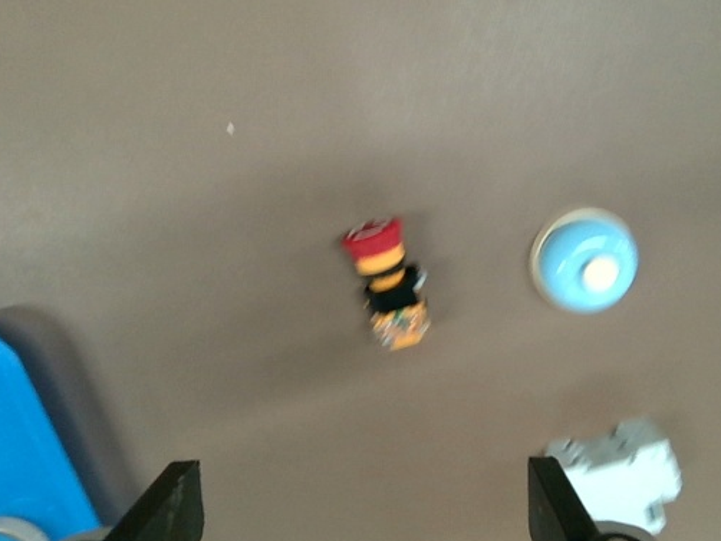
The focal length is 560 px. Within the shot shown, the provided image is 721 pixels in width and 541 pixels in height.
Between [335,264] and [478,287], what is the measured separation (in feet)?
0.316

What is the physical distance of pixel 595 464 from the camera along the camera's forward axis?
36.0cm

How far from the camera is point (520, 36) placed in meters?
0.324

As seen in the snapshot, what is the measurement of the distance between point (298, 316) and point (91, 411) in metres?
0.167

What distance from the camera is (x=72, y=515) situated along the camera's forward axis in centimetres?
43.0

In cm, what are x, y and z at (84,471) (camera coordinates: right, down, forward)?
(-20.2, 14.8, 42.2)

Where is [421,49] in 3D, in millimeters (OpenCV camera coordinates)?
(37, -133, 330)

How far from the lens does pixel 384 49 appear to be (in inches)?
13.06

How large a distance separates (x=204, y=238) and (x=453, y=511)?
26.7cm

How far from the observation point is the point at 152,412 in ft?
1.330

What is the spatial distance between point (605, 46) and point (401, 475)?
0.320 metres

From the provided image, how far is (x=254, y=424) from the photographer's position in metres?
0.403

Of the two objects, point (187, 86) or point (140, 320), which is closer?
point (187, 86)

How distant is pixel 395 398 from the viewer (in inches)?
15.39

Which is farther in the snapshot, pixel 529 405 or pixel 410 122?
pixel 529 405

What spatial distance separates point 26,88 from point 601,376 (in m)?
0.417

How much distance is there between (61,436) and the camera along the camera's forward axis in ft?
1.361

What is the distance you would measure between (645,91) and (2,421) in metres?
0.487

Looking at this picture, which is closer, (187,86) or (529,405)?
(187,86)

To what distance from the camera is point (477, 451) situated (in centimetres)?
39.8

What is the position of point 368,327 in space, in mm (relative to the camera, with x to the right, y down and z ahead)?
(6, 39, 378)
